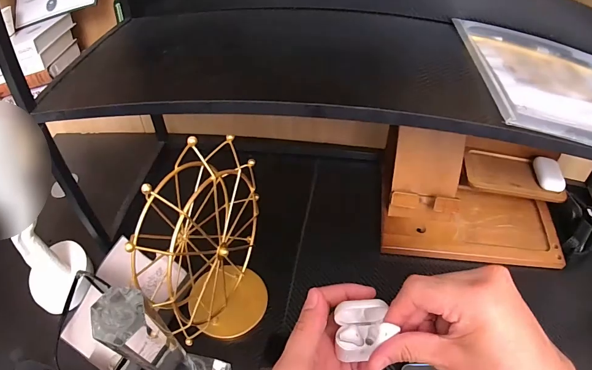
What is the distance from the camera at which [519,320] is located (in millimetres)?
186

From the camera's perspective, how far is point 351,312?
10.79 inches

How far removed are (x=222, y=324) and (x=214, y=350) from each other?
3.8 cm

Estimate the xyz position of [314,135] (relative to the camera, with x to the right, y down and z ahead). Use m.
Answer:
(0.032, -0.089, 0.668)

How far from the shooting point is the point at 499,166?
0.476 meters

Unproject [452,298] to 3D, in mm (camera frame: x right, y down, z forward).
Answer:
(92, 65, 200)

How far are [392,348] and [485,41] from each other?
1.078ft

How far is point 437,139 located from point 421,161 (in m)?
0.035

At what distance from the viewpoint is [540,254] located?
43.8cm

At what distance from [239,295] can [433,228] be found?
26.3 cm

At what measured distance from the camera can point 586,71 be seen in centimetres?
33.4

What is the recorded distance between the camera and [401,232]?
473mm

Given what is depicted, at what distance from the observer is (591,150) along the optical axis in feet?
0.751

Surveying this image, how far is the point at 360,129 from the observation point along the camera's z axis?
2.231ft

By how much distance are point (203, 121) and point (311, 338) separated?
0.555m

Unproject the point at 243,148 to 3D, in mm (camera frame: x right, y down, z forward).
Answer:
(-90, -63, 636)

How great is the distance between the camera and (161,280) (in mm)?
433
